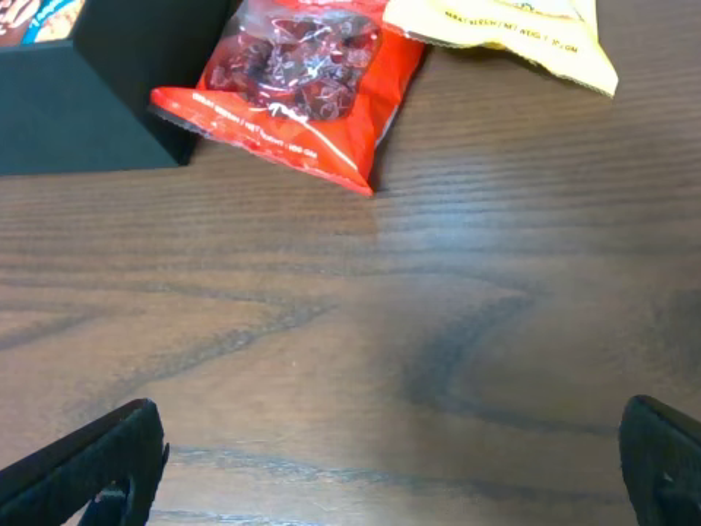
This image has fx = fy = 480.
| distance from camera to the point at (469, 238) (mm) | 199 |
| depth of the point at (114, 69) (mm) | 205 |
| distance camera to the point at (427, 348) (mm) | 184 |
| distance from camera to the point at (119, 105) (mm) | 212 |
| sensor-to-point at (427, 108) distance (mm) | 233 |
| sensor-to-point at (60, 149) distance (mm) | 249 |
